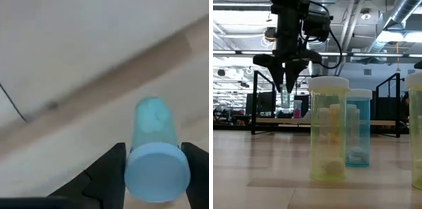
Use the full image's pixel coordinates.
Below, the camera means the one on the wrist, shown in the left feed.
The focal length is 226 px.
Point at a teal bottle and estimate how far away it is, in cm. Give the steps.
Location: (154, 157)
Endpoints: (131, 146), (184, 154)
Span in pixels = √((184 - 131)² + (154 - 146)²) = 54 px
Physical span ≈ 2.2 cm
Distance = focal length × physical span / span in pixels = 226 × 2.2 / 54 = 9.2 cm
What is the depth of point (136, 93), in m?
0.21
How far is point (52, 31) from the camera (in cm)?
19.2
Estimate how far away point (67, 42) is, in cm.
19.3
